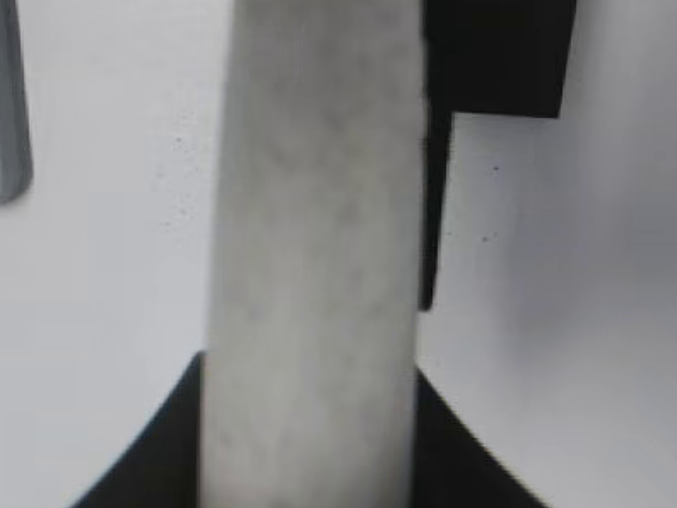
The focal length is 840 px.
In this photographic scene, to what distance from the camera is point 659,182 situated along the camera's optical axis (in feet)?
0.676

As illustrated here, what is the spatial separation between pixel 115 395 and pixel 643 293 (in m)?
0.152

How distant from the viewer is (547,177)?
209mm

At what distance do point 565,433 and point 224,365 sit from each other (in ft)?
0.607

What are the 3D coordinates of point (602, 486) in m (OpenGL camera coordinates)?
(0.075, -0.066, -0.242)

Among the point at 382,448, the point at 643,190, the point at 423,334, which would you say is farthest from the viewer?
the point at 423,334

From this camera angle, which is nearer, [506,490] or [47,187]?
[506,490]

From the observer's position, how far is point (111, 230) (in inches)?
9.04

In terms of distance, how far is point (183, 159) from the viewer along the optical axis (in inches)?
8.62

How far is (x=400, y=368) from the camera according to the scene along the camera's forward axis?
0.072 m

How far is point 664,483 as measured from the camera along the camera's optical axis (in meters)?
0.239

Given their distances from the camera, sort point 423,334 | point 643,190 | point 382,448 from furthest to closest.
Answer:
point 423,334, point 643,190, point 382,448

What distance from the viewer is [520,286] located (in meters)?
0.221

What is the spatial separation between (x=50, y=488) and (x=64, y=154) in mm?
113

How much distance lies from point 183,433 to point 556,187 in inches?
5.59

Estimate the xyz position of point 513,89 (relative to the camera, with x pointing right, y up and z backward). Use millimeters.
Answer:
(41, 38, -197)

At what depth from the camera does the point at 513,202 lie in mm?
213

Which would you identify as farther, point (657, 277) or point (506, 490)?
point (657, 277)

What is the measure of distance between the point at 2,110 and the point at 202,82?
54 mm

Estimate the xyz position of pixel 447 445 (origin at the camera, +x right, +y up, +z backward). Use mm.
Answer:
(12, -21, -91)

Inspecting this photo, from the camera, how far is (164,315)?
23.8 cm

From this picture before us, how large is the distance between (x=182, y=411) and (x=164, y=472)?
13 mm
